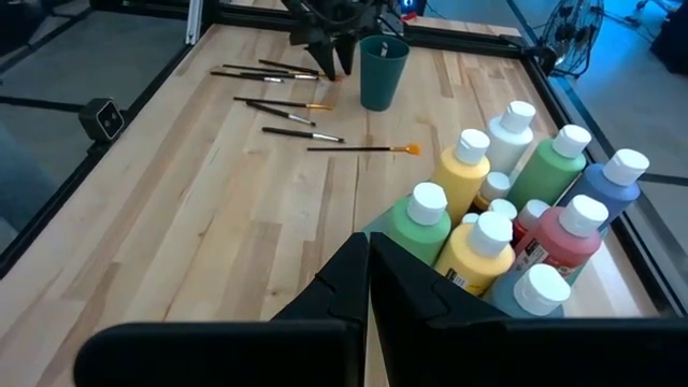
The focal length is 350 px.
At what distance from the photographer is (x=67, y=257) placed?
1.247 feet

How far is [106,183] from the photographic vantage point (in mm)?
456

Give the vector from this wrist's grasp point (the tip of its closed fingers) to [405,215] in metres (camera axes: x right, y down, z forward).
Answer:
(0.040, 0.001, 0.172)

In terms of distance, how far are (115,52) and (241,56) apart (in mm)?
2277

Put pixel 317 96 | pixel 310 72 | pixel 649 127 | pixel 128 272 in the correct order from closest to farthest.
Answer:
pixel 128 272
pixel 317 96
pixel 310 72
pixel 649 127

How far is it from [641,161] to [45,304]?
0.59 metres

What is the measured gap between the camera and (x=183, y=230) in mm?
418

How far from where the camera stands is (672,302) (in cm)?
38.8

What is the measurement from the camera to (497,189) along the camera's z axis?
0.37 meters

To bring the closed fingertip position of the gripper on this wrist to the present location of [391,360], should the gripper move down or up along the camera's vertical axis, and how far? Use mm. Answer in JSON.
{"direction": "down", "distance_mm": 22}

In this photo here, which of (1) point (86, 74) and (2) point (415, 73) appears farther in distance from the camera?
(1) point (86, 74)

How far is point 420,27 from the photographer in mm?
837

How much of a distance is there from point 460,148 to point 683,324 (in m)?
0.30

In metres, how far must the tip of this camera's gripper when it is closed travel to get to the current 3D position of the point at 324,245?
0.32

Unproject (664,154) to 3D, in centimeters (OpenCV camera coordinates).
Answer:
(191.6, -21.7, 205.1)

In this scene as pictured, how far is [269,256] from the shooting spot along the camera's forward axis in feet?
1.33

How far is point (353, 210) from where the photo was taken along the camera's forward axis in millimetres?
463

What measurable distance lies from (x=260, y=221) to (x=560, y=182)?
34.2 centimetres

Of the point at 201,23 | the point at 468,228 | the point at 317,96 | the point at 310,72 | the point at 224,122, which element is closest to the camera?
the point at 468,228

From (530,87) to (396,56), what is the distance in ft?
1.10

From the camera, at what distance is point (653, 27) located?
3.42m

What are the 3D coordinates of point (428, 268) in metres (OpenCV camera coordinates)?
(0.019, 0.018, 0.080)

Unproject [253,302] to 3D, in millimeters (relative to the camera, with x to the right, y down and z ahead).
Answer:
(-95, 118, 366)

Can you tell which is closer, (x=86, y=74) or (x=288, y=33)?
(x=288, y=33)

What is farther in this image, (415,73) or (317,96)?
(415,73)

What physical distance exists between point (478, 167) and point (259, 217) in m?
0.27

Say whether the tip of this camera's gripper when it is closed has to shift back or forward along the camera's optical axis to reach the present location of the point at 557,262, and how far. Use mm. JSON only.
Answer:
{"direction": "forward", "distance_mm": 170}
